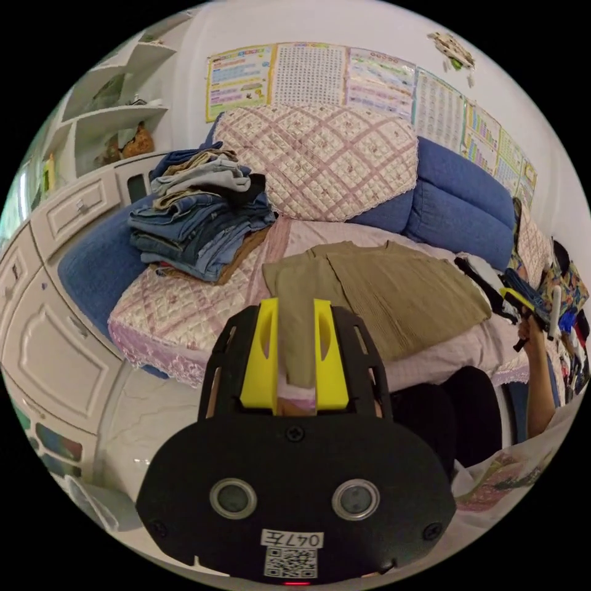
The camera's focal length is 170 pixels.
Q: I'm wondering how far the spot at [167, 221] is from the spot at [420, 228]. [cm] A rough figure will do. Answer in a sentence.
A: The distance separating the spot at [420, 228] and the spot at [167, 221] is roughly 140 cm.
Q: I'm wondering how far the spot at [258, 261] is from the spot at [223, 194]. [cm] A rough figure will do. Answer in a sentence.
A: The distance separating the spot at [223, 194] and the spot at [258, 261] is roughly 31 cm.
Q: I'm wondering how far the spot at [302, 242] is from the spot at [426, 282]. [cm] A rough figure will do. Answer in a sentence.
A: The distance separating the spot at [426, 282] and the spot at [302, 242] is roughly 64 cm.
Q: For the spot at [302, 242] and the spot at [167, 221], whose distance to the camera is larger? Answer in a sentence.
A: Checking the spot at [302, 242] against the spot at [167, 221], the farther from the camera turns out to be the spot at [302, 242].
Q: Need depth of the spot at [223, 194] from the camera. [cm] A rough figure will do. Answer in a sentence.
A: The camera is separated from the spot at [223, 194] by 55 cm.
